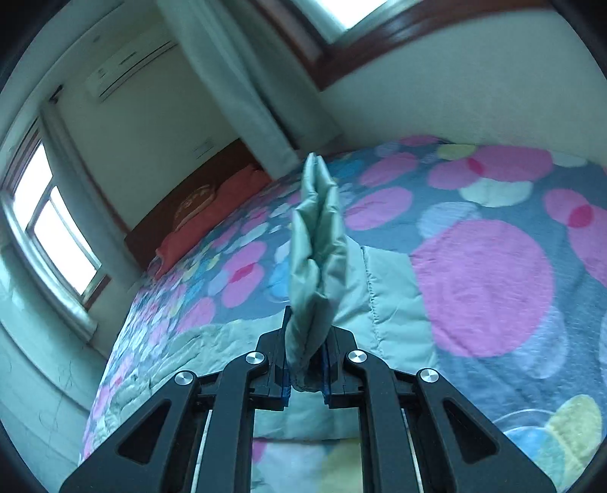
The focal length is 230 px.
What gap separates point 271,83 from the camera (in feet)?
2.297

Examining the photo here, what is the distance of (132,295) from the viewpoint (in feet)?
5.381

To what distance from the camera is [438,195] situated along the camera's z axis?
31.5cm

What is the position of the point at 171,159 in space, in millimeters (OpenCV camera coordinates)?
(-1066, -749, 1498)

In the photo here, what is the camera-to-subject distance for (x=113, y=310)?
63.32 inches

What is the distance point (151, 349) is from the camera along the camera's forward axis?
0.507 meters

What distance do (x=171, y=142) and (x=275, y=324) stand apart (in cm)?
183.1

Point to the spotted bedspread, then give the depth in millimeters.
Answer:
[481,288], 175 millimeters

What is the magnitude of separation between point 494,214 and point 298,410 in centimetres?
31.1

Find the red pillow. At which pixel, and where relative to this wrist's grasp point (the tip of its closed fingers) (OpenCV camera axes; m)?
(212,212), offset (-0.555, -0.283, 1.144)

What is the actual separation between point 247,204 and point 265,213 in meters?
0.405

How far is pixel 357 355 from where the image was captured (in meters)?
0.076

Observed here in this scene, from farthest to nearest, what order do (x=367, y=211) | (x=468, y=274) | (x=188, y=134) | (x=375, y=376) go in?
(x=188, y=134) > (x=367, y=211) > (x=468, y=274) > (x=375, y=376)

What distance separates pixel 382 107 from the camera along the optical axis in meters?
0.545

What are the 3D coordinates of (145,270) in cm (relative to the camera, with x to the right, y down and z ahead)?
(-133.1, 12.7, 157.6)

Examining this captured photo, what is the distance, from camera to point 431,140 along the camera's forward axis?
0.466 metres

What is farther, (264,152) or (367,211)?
(264,152)

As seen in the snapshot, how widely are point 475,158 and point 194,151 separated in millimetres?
1818
